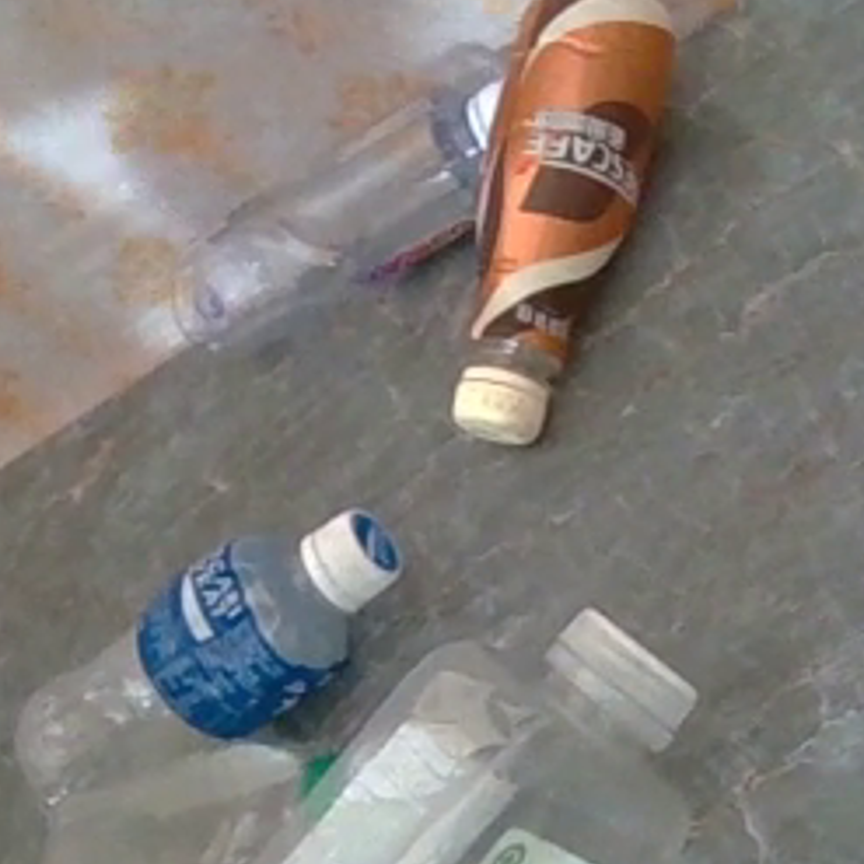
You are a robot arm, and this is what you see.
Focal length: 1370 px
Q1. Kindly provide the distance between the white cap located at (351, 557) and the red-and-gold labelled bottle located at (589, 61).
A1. 192 millimetres

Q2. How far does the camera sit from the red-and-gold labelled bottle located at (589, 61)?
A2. 476 millimetres

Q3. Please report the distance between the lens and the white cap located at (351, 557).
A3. 468 millimetres

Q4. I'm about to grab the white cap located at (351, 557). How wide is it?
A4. 30 millimetres

